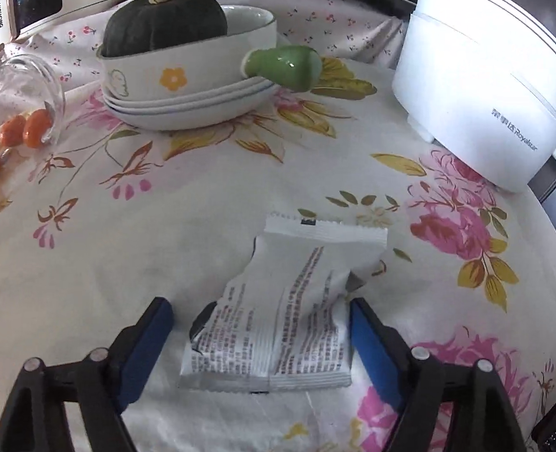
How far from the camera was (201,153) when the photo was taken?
0.17 m

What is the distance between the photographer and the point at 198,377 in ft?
0.31

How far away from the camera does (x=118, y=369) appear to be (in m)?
0.06

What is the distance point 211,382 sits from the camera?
3.72 inches

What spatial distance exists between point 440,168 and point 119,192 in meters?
0.26

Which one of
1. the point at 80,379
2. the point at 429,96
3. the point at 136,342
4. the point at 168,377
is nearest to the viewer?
the point at 80,379

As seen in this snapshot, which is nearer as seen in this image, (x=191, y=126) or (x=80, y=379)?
(x=80, y=379)

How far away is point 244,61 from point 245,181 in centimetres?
8.1

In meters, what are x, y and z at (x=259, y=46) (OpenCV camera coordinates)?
(-0.010, -0.119, 0.140)

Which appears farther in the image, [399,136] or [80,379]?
[399,136]

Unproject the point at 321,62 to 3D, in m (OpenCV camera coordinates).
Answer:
(0.028, -0.100, 0.133)

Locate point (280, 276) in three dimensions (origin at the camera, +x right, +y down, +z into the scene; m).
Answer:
(0.001, 0.024, 0.120)

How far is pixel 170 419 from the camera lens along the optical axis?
8.1cm

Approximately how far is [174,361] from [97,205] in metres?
0.11

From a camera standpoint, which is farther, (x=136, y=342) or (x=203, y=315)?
(x=203, y=315)

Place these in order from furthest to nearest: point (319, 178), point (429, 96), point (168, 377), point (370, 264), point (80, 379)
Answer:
1. point (429, 96)
2. point (319, 178)
3. point (370, 264)
4. point (168, 377)
5. point (80, 379)

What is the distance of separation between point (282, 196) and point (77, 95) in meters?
0.28

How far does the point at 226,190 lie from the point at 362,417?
0.15 metres

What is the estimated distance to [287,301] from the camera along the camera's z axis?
11.1 cm

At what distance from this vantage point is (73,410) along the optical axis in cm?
6.9

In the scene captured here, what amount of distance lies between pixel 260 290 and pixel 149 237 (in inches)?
2.70

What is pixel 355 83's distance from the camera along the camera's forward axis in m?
0.27

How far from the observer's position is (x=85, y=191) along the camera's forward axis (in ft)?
0.46
